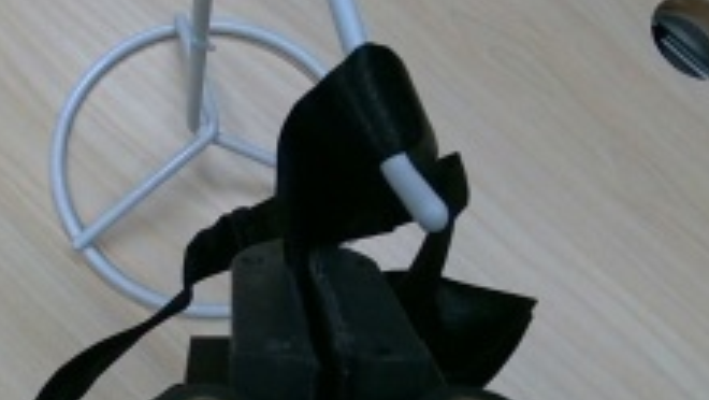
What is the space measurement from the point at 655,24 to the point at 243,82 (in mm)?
216

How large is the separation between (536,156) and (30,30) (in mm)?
239

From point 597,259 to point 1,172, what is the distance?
0.868 feet

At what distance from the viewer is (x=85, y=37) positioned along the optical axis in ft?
1.012

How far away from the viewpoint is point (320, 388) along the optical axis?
8.4cm

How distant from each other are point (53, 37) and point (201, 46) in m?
0.113

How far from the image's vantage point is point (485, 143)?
1.115ft

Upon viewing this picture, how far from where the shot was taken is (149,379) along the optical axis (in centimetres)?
26.4

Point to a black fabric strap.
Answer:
(356,140)

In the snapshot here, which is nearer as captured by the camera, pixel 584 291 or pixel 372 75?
pixel 372 75

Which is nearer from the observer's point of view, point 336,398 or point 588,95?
point 336,398

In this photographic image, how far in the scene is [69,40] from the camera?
306 mm

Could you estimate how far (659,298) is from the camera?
0.335 metres

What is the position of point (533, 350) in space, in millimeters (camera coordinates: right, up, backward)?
(75, -65, -311)

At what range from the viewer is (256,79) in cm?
32.3

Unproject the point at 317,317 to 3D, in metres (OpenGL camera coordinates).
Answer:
(-0.005, -0.016, -0.093)

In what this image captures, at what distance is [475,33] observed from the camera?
36.0 centimetres

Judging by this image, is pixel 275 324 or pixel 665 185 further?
pixel 665 185
